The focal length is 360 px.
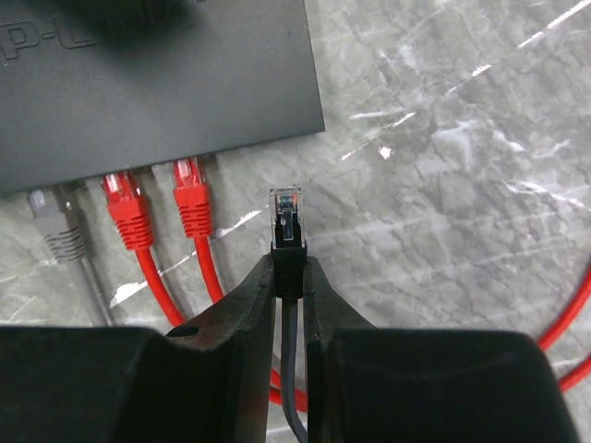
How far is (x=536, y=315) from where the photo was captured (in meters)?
0.201

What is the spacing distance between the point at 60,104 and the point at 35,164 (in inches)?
0.95

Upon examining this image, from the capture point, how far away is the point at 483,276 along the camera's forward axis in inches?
7.52

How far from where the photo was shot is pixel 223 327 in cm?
7.7

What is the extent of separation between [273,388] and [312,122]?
0.449ft

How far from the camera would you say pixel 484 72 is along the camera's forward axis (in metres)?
0.165

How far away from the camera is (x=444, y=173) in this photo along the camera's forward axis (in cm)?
17.5

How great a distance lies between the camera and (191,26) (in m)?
0.125

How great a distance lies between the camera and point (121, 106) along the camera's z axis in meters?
0.129

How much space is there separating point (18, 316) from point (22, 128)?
9.6cm

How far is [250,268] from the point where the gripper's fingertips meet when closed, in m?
0.034

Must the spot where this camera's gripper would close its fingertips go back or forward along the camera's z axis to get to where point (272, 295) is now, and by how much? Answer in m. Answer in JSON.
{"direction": "back", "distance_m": 0.024}

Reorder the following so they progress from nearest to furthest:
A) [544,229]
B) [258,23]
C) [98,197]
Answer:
[258,23] < [98,197] < [544,229]

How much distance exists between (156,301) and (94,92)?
0.098 meters

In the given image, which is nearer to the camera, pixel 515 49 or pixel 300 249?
pixel 300 249

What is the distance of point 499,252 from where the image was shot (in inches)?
7.42

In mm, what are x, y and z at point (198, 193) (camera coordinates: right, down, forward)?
(-42, -11, 148)

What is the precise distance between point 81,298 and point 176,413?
0.475 feet

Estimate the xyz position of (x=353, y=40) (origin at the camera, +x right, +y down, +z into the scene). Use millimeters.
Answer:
(22, -77, 156)

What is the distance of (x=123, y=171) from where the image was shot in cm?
13.6

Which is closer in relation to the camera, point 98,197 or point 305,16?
point 305,16

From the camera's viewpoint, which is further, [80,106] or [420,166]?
[420,166]

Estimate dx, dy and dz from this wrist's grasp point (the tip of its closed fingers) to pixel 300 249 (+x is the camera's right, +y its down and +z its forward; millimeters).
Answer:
(5, -8, -18)

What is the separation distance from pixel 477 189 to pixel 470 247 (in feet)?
0.099

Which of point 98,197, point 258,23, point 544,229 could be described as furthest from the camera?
point 544,229

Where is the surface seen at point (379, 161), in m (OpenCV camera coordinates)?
(0.036, -0.027, 0.170)

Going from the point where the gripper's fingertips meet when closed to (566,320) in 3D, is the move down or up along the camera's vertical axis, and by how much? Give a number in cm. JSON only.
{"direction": "down", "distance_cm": 3.7}
